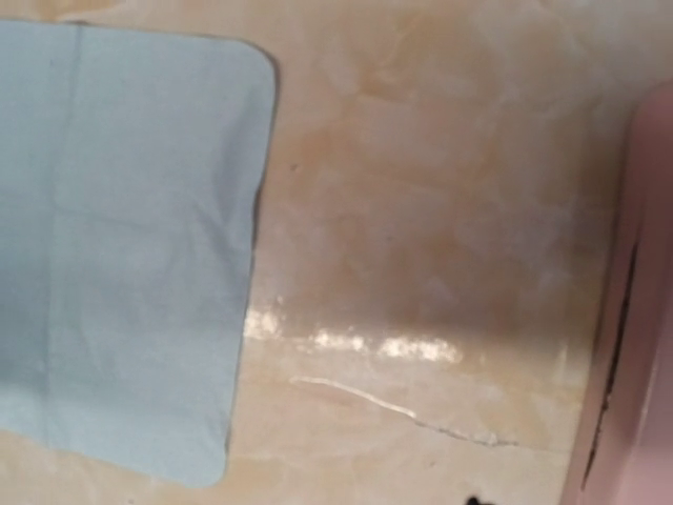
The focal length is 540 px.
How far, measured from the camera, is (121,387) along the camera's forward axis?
0.162 metres

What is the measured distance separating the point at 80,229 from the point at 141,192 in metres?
0.023

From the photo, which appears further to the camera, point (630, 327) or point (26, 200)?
point (26, 200)

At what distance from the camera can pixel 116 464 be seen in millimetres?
170

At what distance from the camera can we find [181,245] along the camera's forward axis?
0.488 ft

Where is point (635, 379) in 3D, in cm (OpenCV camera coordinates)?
(7.9, 3.3, 12.5)

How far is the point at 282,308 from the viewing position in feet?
0.499

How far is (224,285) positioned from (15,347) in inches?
3.09

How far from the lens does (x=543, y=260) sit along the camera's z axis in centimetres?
14.4

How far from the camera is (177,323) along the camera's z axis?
0.155m

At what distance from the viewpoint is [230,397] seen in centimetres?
16.0

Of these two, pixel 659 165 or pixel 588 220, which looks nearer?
pixel 659 165

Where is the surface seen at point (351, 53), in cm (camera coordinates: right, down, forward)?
(0.5, -5.1, 13.3)

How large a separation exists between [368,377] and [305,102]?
0.080 meters

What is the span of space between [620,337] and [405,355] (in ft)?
0.198

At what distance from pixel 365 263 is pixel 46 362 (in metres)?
0.109

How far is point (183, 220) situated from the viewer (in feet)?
0.482

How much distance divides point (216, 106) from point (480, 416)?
118 mm

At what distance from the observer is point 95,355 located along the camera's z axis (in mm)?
160

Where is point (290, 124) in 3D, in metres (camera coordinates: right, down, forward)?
(-0.011, -0.034, 0.139)
